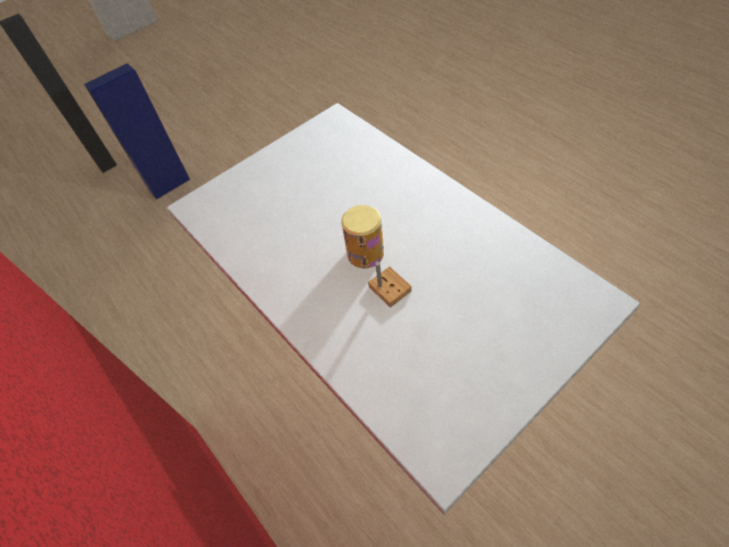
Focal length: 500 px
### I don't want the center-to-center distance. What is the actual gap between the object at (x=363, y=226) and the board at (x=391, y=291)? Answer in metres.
0.026

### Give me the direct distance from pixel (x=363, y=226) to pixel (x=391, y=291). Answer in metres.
0.131

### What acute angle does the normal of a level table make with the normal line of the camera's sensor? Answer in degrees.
35

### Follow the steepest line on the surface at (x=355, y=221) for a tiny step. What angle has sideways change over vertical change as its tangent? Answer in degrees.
90

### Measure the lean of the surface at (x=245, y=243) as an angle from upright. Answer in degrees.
90

